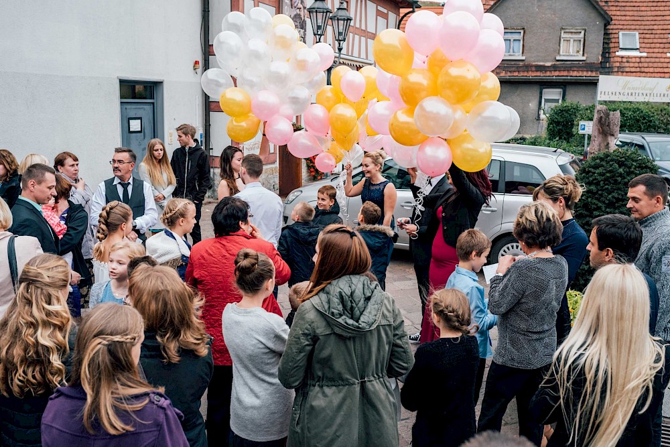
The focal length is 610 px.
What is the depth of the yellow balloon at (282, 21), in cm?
648.8
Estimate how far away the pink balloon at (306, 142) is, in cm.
646.9
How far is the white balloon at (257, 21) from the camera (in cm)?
621.1
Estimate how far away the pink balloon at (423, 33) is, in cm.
462.5
